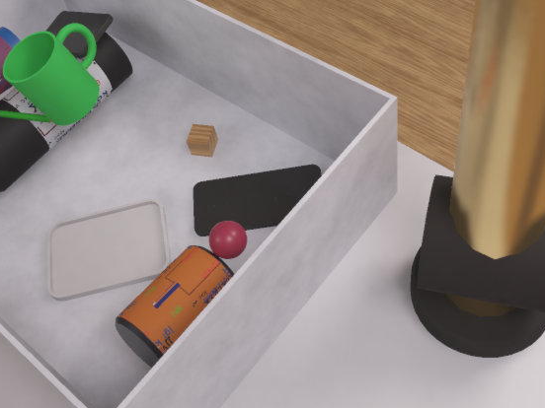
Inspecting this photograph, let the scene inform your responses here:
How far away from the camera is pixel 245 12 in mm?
2201

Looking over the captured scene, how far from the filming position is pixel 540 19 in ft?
1.368

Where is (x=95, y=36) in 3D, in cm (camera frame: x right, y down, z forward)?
(-22.0, -20.8, 86.7)

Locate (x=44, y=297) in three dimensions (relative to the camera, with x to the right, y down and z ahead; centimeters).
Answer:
(-26.4, 10.8, 81.7)

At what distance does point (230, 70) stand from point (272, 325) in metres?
0.324

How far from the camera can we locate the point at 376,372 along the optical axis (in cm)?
72.2

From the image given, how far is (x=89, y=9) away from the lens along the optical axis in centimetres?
101.9

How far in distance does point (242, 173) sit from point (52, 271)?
25.4 cm

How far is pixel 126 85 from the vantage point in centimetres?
97.9

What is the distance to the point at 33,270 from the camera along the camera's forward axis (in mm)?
838

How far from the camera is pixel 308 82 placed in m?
0.764

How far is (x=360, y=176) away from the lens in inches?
28.11
